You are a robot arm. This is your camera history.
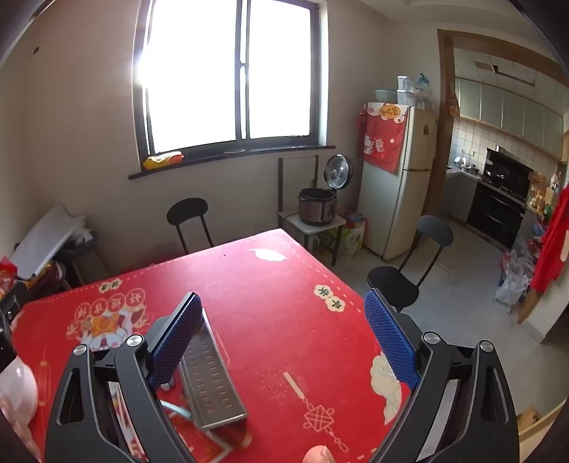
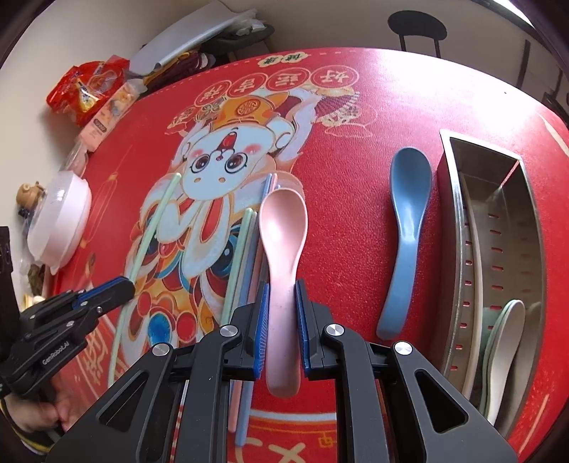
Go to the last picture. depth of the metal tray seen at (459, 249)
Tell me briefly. Maybe 0.1 metres.
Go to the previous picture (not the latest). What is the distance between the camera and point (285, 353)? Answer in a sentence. That's 0.4 metres.
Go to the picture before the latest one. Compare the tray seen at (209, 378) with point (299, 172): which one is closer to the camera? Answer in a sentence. The tray seen at (209, 378) is closest.
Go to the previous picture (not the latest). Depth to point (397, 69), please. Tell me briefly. About 1.6 metres.
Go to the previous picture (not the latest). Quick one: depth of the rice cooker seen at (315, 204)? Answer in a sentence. It's roughly 1.5 metres from the lens.
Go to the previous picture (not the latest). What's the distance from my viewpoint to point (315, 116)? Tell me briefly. Roughly 1.7 metres from the viewpoint.
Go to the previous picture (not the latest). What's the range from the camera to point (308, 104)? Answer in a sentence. The camera is 1.6 metres from point (308, 104).
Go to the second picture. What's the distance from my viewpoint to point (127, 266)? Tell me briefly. Looks like 0.2 metres.
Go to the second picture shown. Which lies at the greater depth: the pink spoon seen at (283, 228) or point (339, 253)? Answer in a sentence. Point (339, 253) is further away.
